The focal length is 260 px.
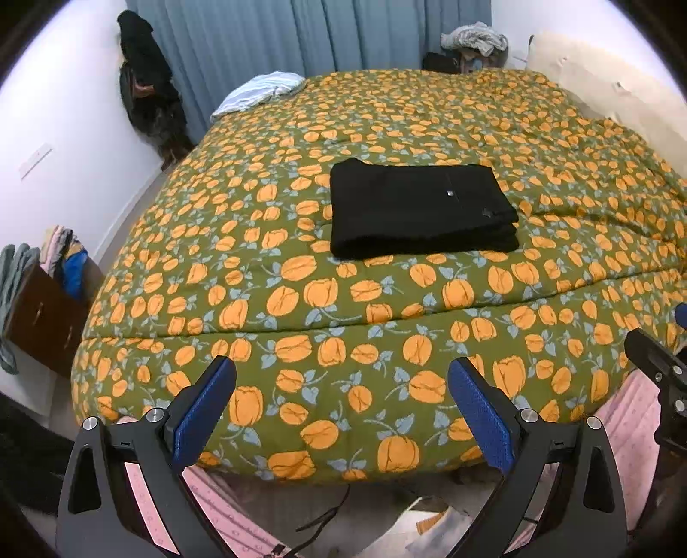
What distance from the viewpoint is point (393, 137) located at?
0.631m

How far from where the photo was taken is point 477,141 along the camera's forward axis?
2.065 ft

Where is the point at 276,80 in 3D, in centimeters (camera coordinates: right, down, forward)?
(-33.4, -107.3, 105.9)

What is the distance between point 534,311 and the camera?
0.301m

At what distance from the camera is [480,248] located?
37.4 cm

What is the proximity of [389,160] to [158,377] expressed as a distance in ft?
1.994

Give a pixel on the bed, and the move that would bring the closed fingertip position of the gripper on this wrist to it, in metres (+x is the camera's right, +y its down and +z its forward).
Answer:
(301, 344), offset (-0.047, 0.037, 0.185)

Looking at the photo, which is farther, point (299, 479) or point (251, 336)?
point (251, 336)

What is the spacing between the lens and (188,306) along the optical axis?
1.242 ft

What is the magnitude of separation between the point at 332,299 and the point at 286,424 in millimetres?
167

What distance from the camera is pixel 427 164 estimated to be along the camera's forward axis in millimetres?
536

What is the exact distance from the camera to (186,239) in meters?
0.491

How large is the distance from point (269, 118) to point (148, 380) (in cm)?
99.1

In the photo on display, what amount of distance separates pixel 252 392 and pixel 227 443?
0.071 m

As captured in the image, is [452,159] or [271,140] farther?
[271,140]

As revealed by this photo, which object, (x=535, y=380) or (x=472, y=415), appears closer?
(x=472, y=415)

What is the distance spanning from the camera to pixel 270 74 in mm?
1119

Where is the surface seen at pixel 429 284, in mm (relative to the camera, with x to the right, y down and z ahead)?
(120, -1, 345)

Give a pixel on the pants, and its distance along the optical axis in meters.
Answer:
[419, 210], 0.402 meters
